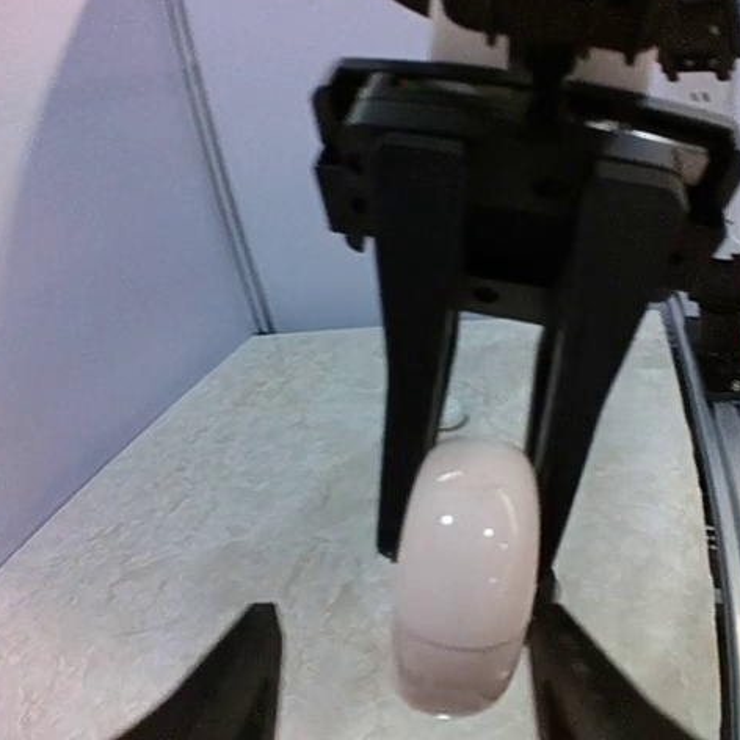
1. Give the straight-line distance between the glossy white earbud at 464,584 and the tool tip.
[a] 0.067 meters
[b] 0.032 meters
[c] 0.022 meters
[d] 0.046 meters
b
